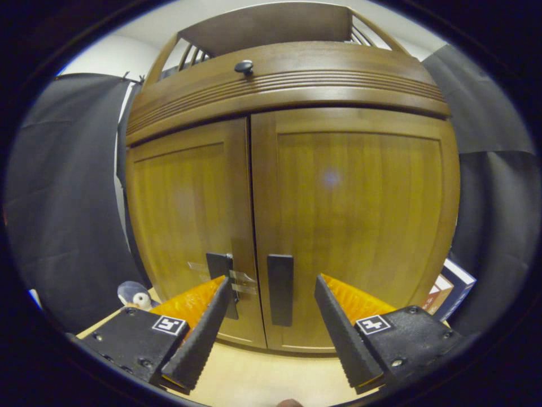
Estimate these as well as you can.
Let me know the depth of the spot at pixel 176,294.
294 mm
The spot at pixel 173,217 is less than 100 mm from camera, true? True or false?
false
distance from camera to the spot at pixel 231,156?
203 mm
